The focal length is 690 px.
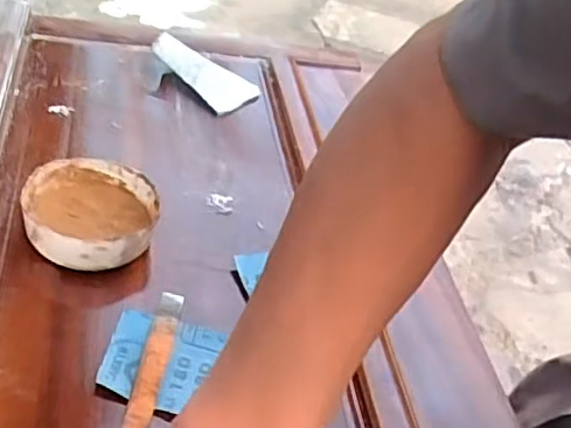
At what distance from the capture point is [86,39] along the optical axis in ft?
2.603

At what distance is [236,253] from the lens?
0.573 m

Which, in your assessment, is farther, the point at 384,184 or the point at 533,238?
the point at 533,238

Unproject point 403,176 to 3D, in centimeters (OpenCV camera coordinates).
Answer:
(5.6, -1.8, 33.8)

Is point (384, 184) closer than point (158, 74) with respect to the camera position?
Yes

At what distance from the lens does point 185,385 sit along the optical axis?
462 mm

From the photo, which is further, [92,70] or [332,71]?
[332,71]

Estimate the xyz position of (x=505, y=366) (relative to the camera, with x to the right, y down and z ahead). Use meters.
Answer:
(0.502, 0.349, 1.699)

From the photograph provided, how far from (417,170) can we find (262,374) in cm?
12.0

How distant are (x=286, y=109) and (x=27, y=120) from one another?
274 millimetres

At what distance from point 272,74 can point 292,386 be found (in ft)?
1.771

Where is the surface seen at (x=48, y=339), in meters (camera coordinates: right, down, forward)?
(-0.161, 0.085, 0.463)

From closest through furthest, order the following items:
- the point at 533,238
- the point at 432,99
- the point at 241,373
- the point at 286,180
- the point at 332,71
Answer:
the point at 241,373, the point at 432,99, the point at 286,180, the point at 332,71, the point at 533,238

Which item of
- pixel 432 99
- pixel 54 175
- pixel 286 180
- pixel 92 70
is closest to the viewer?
pixel 432 99

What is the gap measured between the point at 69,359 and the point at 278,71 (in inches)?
18.14

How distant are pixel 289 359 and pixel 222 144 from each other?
1.280ft

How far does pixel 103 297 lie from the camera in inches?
20.49

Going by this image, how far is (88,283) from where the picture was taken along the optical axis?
1.701ft

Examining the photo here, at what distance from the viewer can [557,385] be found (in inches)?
21.37

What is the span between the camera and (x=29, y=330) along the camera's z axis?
46.4 centimetres

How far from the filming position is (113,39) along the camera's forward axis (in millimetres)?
807

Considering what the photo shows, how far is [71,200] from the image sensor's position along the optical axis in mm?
553
